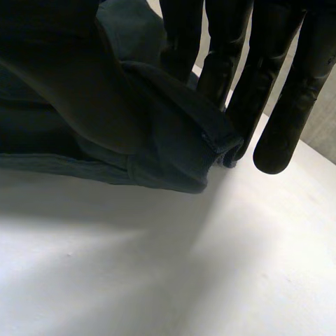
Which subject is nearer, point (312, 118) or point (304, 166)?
point (304, 166)

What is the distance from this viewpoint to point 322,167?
0.51m

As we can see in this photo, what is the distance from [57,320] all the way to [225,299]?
0.10 metres

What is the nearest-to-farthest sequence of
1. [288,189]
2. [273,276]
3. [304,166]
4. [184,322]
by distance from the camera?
1. [184,322]
2. [273,276]
3. [288,189]
4. [304,166]

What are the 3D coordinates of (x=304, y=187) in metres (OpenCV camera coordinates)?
(0.199, 0.029, 0.388)

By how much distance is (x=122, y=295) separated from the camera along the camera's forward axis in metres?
0.17

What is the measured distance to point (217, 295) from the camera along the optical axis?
0.19m

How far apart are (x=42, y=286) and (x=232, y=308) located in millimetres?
119

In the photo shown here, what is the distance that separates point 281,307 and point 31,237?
179 mm

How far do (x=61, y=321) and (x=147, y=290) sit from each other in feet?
0.17

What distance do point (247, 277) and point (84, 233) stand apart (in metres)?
0.12

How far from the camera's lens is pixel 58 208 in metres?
0.20

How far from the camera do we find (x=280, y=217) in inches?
11.54

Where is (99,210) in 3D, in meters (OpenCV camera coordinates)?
(-0.050, 0.031, 0.208)

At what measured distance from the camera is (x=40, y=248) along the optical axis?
0.17 meters

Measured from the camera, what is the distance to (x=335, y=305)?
0.22m

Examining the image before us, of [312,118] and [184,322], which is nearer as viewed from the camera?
[184,322]

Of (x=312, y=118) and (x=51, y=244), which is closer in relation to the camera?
(x=51, y=244)

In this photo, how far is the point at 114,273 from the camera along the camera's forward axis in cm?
17.5

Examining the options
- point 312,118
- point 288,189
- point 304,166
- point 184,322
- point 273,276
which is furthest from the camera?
point 312,118

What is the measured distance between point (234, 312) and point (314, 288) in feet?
0.30

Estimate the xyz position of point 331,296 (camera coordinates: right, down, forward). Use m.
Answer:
(0.140, 0.110, 0.225)

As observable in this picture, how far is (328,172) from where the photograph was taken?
50.3 centimetres
